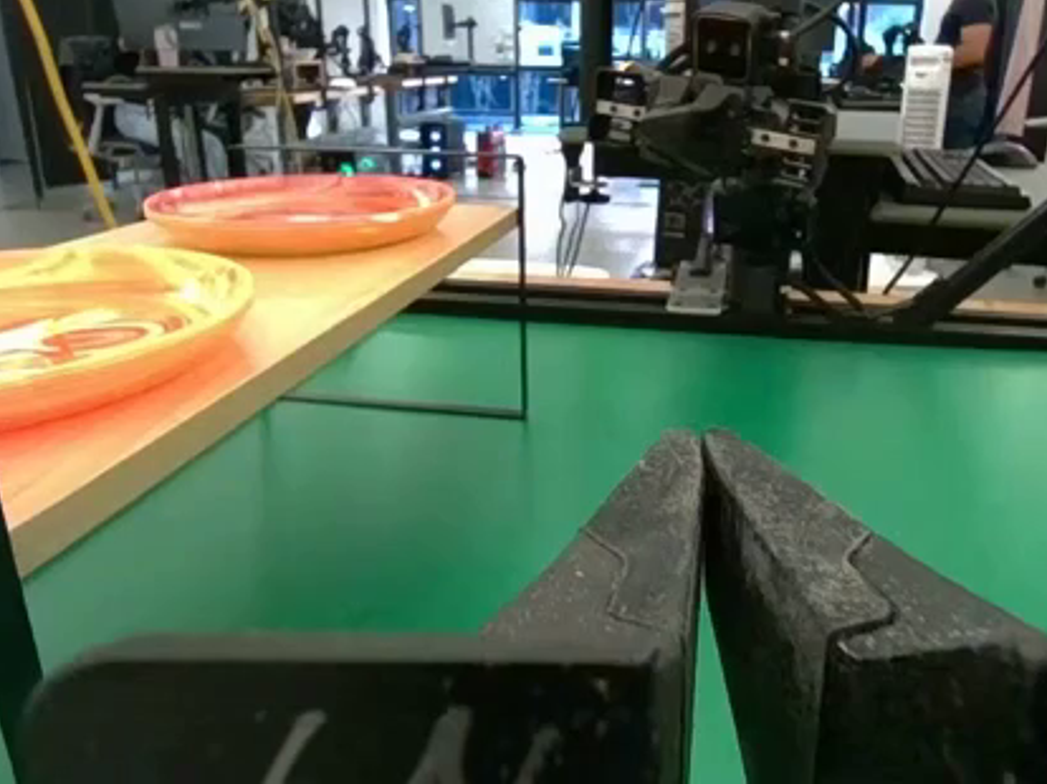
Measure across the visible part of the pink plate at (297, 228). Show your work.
True size: about 14.4 cm
Opposite edges: (147, 214), (443, 214)
Size in pixels = 443 - 147 = 296 px
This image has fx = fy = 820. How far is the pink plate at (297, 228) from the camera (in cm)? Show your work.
Distance = focal length * true size / size in pixels = 820 * 14.4 / 296 = 39.9 cm
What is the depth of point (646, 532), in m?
0.076
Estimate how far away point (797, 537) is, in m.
0.075
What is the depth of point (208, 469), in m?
0.508
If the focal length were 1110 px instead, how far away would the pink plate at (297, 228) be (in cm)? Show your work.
Distance = focal length * true size / size in pixels = 1110 * 14.4 / 296 = 54.0 cm
